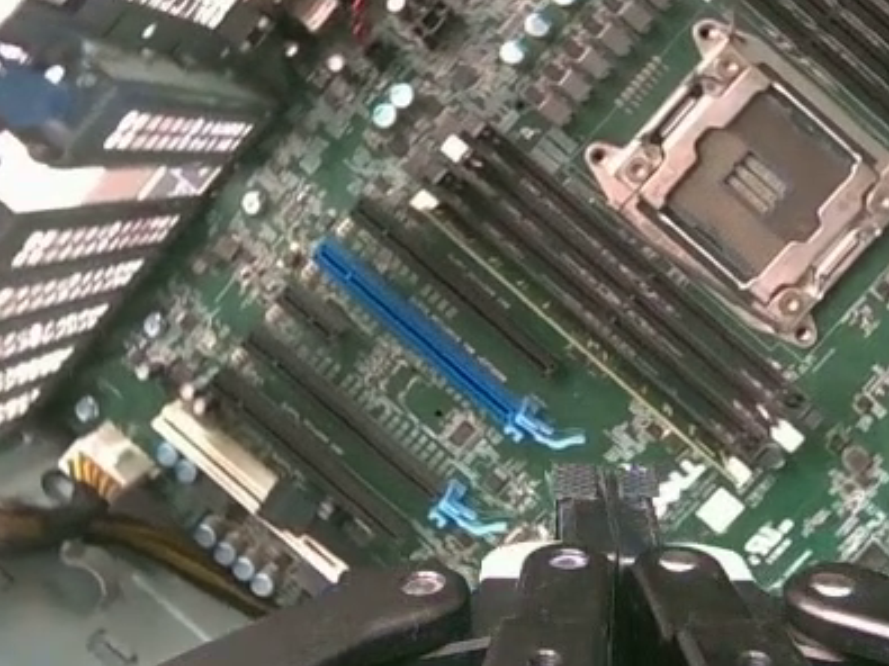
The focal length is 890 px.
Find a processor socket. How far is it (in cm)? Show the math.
Position in the image: (750, 176)
Endpoints: (664, 103), (852, 264)
Apparent size = √((852 - 664)² + (264 - 103)²) = 248 px
Real size ≈ 8.5 cm
Distance from the camera = focal length · real size / apparent size = 890 · 8.5 / 248 = 30.5 cm
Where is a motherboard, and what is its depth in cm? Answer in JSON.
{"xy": [640, 174], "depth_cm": 30.6}
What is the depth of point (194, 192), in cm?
30.5
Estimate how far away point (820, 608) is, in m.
0.10
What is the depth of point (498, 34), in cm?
31.0
